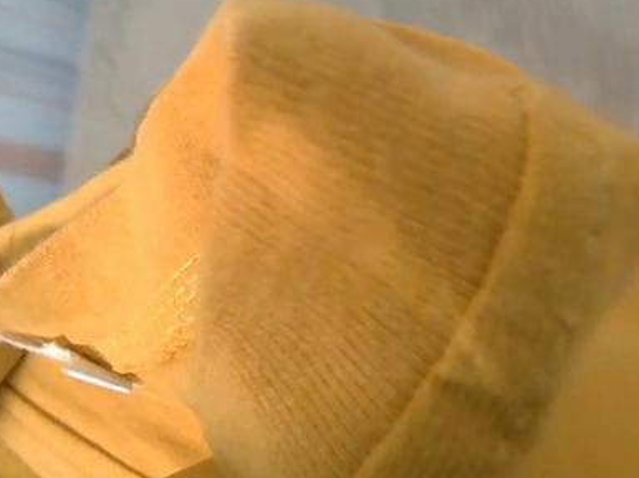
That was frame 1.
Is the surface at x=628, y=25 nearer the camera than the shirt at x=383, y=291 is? No
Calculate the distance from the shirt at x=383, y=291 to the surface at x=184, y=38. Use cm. 50.1
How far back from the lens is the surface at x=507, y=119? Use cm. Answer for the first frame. 6.4
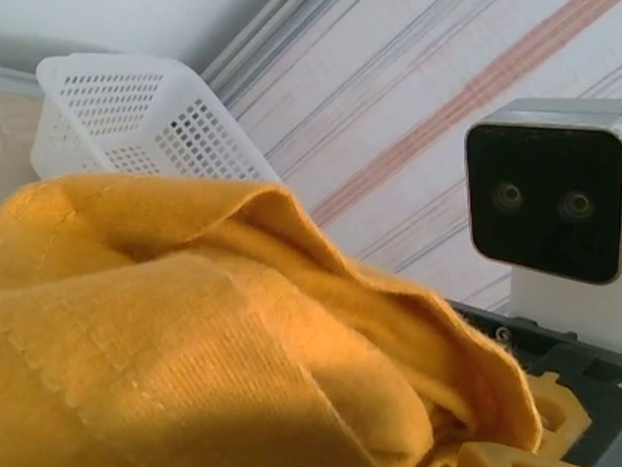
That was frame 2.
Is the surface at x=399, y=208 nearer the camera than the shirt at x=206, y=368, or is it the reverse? shirt at x=206, y=368
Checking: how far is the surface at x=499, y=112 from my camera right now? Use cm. 16.0
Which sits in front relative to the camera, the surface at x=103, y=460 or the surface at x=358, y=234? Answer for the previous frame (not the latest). surface at x=358, y=234
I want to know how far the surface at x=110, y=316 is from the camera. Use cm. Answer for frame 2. 5.9
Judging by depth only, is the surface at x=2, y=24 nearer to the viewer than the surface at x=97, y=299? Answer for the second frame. No
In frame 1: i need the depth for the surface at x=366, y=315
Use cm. 6.5
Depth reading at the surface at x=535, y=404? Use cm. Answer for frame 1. 5.9
